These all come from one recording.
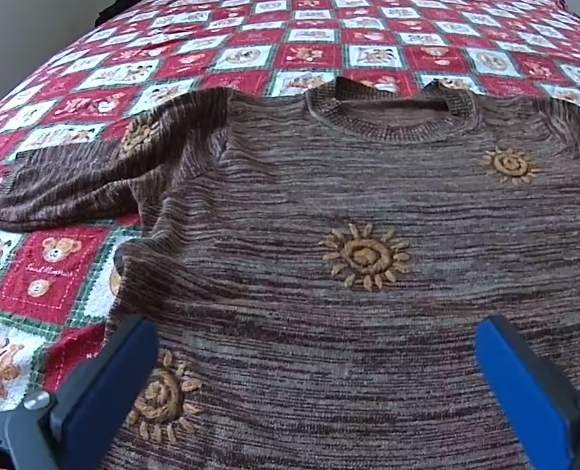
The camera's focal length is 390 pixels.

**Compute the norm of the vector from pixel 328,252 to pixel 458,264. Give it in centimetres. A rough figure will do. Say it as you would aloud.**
Eight centimetres

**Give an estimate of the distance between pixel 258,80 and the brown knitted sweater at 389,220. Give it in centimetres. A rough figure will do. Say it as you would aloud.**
Twenty-nine centimetres

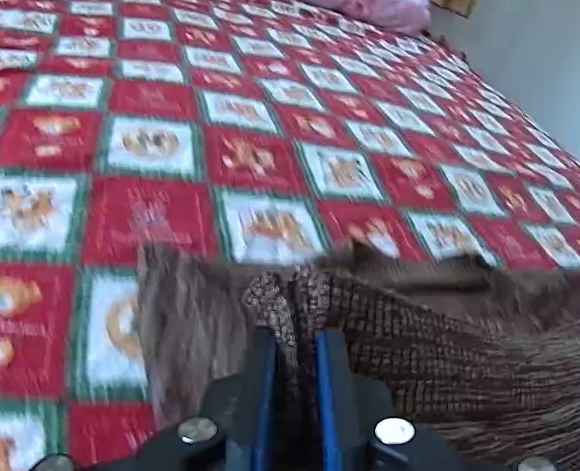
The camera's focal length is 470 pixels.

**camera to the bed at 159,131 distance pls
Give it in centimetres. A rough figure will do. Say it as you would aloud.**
Forty-one centimetres

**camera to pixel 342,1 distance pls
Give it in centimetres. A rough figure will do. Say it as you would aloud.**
One hundred twenty-seven centimetres

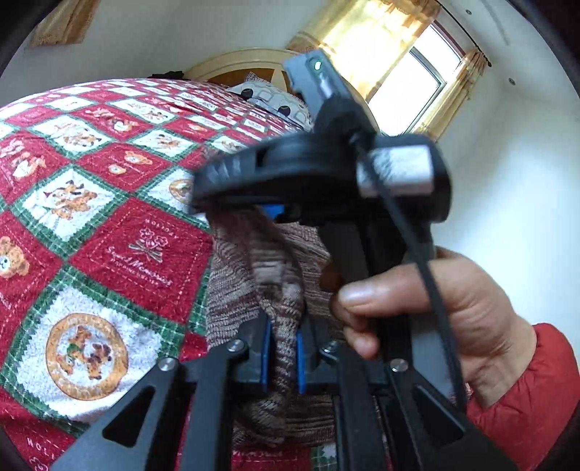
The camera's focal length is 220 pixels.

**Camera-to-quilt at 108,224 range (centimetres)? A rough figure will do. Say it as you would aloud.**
Thirteen centimetres

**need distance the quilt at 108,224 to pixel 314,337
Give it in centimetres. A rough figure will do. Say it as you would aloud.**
Sixteen centimetres

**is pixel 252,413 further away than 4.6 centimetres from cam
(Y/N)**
Y

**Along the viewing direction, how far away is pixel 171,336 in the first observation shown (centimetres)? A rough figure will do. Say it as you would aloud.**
Twenty-one centimetres

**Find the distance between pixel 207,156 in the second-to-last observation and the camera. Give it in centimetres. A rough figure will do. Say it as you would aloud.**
Forty centimetres

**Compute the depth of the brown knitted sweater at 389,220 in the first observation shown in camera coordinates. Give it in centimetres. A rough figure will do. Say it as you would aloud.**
Twenty-six centimetres

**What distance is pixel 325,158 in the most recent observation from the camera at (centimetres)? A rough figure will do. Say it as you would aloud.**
Seven centimetres

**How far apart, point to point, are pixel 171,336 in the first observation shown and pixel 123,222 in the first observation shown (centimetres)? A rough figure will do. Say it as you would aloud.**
Twelve centimetres

